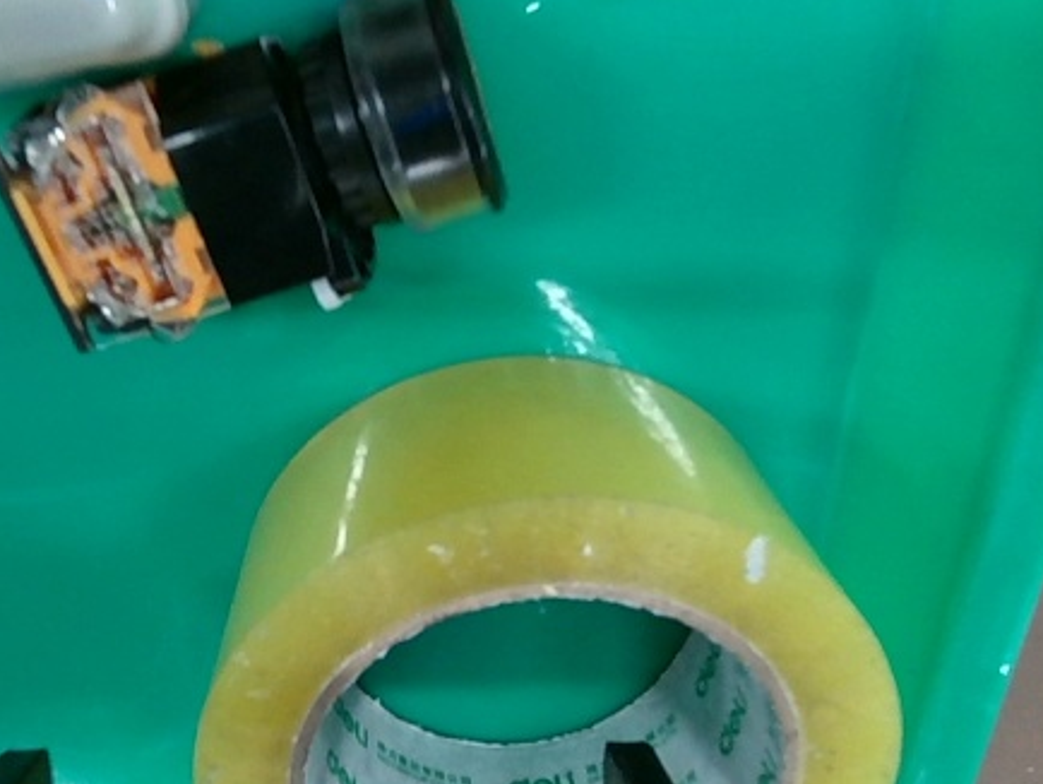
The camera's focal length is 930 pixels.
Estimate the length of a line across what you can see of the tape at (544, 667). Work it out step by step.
Actual size ≈ 9.8 cm
Edges: (217, 668), (887, 668)
Apparent size = 887 - 217 = 670 px
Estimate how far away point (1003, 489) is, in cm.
15.0
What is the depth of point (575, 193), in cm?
15.2
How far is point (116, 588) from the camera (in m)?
0.18
